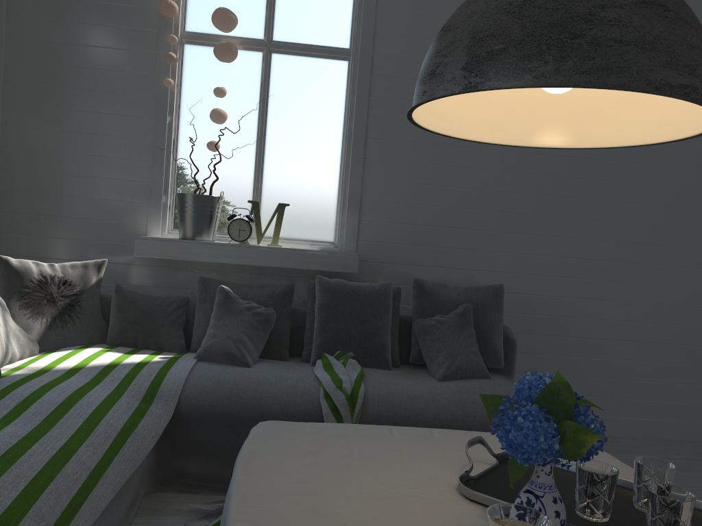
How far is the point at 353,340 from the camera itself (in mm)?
3737

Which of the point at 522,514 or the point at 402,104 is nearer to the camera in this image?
the point at 522,514

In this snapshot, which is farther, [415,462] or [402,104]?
[402,104]

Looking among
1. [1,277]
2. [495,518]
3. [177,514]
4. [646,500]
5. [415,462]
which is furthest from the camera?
[1,277]

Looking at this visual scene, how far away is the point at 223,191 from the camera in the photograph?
413 centimetres

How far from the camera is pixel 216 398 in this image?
121 inches

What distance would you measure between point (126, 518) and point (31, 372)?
895 millimetres

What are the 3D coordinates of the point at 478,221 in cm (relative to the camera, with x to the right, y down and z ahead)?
(93, -39, 446)

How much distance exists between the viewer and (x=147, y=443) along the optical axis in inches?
107

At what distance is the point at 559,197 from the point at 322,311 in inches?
79.8

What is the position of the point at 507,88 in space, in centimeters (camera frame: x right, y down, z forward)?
(26, -30, 99)

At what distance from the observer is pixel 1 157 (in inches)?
164

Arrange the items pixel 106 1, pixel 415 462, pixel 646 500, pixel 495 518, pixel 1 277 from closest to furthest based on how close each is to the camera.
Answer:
pixel 495 518 < pixel 646 500 < pixel 415 462 < pixel 1 277 < pixel 106 1

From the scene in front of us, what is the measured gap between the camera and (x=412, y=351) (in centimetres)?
394

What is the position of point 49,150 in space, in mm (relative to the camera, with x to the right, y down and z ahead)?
(-2084, -855, 4195)

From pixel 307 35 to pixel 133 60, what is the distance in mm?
1223

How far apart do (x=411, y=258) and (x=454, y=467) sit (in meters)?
2.83

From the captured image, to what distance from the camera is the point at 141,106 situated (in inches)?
166

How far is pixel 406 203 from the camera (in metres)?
4.41

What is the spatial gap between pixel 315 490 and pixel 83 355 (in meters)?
2.36

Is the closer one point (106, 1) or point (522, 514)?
point (522, 514)

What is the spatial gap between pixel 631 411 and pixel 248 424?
3.12 meters

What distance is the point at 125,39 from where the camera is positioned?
4186 millimetres
